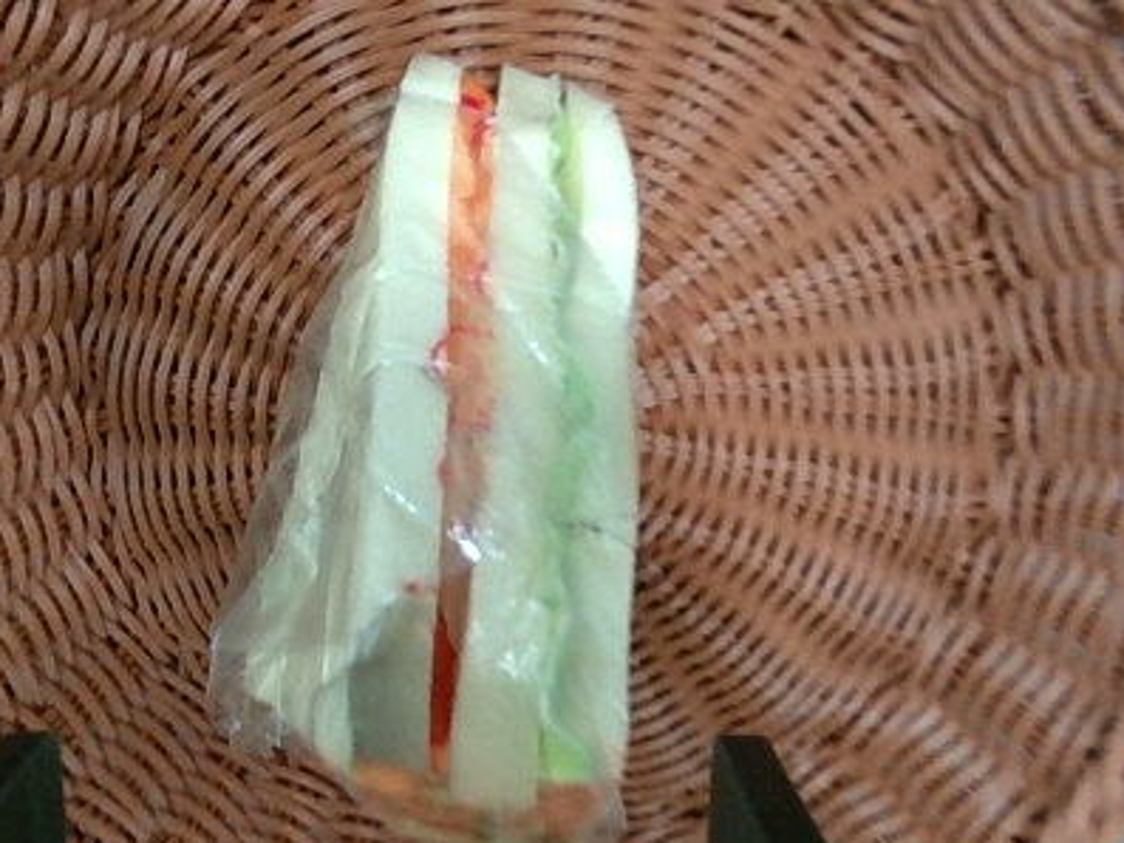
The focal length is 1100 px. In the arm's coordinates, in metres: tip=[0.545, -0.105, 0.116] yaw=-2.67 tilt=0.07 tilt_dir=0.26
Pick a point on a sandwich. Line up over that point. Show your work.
Sandwich: at (471, 473)
Spot straight below the gripper: (396, 750)
Error right in the picture ≈ 0.012 m
Error up in the picture ≈ 0.042 m
Picture right, in the arm's axes = (cos(yaw), sin(yaw)) = (cos(-2.67), sin(-2.67)) = (-0.891, -0.454)
Picture up, in the arm's axes = (-sin(yaw), cos(yaw)) = (0.454, -0.891)
Move = error right × picture right + error up × picture up = 0.012 × (-0.891, -0.454) + 0.042 × (0.454, -0.891) = (0.008, -0.043) m
New position = tip + move = (0.545, -0.105) + (0.008, -0.043) = (0.553, -0.148) m
Length of the move = √(0.008² + (-0.043)²) = 0.044 m
Already lined up (within 0.02 m)? 0.044 ≥ 0.02, so no
